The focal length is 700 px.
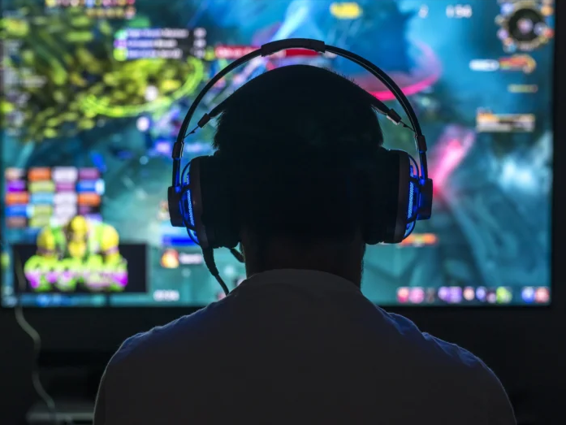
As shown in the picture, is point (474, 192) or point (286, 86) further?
point (474, 192)

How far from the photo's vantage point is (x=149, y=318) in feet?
8.24

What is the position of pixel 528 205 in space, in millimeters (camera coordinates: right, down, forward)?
(846, -23, 2416)

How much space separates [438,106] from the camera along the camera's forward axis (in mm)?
2363

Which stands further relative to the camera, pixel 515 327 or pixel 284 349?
pixel 515 327

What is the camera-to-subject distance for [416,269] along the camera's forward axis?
2.40 m

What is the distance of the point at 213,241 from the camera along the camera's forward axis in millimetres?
1125

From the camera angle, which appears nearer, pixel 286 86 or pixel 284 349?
pixel 284 349

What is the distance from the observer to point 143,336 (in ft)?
2.73

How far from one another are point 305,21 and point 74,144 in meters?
0.89

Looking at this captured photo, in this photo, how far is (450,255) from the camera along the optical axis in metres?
2.40

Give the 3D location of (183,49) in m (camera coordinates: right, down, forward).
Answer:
(-0.34, -0.55, 2.34)

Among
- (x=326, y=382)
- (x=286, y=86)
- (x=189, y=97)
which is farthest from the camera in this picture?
(x=189, y=97)

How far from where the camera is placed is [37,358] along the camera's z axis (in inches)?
93.1

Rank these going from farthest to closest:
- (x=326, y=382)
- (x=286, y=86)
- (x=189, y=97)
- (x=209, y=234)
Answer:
(x=189, y=97), (x=209, y=234), (x=286, y=86), (x=326, y=382)

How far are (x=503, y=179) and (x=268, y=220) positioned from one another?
1664 mm

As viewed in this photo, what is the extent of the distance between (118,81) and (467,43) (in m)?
1.19

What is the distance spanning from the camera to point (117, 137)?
2332mm

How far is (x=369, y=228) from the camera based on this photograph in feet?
3.34

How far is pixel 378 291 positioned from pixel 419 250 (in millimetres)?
197

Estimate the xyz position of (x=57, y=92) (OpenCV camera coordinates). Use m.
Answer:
(-0.76, -0.41, 2.33)

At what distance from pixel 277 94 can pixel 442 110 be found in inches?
60.4

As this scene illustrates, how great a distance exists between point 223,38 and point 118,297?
0.95 meters
